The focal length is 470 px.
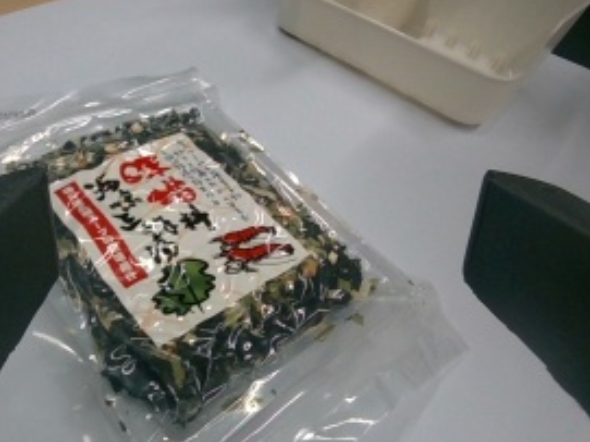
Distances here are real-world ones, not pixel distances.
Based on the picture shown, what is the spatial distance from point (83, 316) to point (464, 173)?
28.3 cm

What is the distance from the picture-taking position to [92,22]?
0.40 m

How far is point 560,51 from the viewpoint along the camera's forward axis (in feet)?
1.91

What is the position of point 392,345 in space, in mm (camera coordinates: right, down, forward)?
(47, 61, 241)

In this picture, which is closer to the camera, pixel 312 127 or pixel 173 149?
pixel 173 149

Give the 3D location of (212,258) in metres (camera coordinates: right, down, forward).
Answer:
(-0.043, 0.019, 0.239)

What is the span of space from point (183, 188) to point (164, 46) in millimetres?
188

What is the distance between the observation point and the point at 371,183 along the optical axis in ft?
1.09

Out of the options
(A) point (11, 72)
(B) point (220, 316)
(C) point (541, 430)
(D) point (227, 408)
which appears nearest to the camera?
(D) point (227, 408)

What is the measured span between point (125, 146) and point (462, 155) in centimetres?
25.2

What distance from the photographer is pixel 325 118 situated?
14.70 inches

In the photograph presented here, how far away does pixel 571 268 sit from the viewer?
7.8 centimetres

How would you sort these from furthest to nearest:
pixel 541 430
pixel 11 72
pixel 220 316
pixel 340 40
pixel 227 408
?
pixel 340 40 > pixel 11 72 > pixel 541 430 > pixel 220 316 > pixel 227 408

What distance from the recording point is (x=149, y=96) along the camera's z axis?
327 mm

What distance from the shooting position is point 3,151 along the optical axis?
0.26m

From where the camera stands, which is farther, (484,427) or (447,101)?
(447,101)

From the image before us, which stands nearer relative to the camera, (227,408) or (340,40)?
(227,408)

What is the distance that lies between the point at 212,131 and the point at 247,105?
5.9cm

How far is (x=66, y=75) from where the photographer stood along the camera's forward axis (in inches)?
13.24

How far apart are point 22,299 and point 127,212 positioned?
17.6 cm

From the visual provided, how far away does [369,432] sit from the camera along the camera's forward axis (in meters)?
0.22

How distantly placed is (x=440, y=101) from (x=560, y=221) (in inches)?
13.49

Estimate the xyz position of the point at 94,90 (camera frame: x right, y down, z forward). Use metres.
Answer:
(-0.142, -0.093, 0.319)
